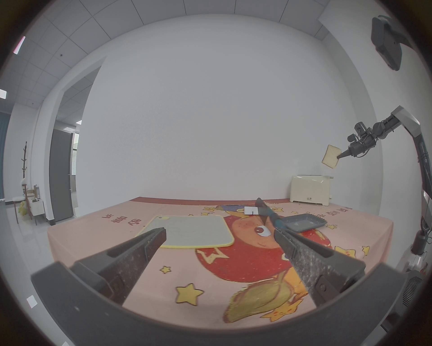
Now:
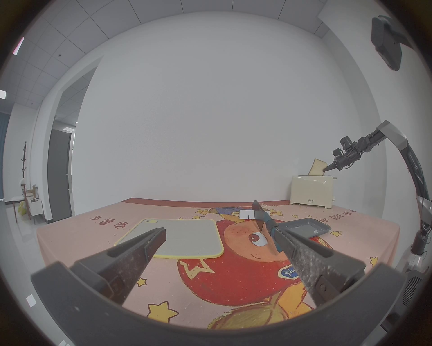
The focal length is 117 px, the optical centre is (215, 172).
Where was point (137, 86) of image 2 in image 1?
[143, 88]
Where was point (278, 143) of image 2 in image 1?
[279, 145]
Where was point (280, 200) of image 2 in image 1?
[281, 198]
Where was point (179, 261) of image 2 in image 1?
[197, 250]
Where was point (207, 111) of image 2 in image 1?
[212, 114]
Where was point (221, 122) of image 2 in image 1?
[226, 125]
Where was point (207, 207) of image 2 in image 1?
[213, 205]
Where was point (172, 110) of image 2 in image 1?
[178, 113]
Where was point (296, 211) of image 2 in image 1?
[295, 208]
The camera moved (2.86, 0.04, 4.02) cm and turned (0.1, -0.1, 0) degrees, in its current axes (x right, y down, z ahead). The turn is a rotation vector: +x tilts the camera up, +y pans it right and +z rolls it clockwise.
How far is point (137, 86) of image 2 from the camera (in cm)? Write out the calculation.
Match in image 1: (143, 88)
Lens distortion: too large to triangulate
Depth by eye: about 60.8 cm
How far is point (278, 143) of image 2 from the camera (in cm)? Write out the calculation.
Match in image 1: (279, 145)
Lens distortion: too large to triangulate
Depth by eye: about 64.6 cm
